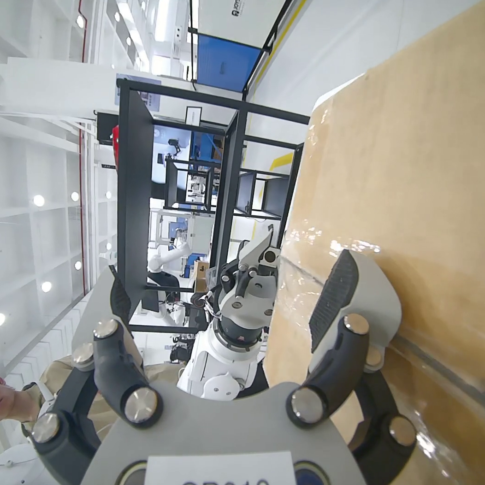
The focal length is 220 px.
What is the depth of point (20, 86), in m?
2.995
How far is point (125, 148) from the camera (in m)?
0.650
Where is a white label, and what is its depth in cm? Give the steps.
Position in the image: (252, 469)
Edges: (146, 469), (293, 469)
Size in the image = 293 − 146 = 147 px
Physical size ≈ 3.6 cm
Distance = focal length × physical size / size in the image = 220 × 3.6 / 147 = 5.4 cm
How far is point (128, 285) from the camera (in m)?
0.795
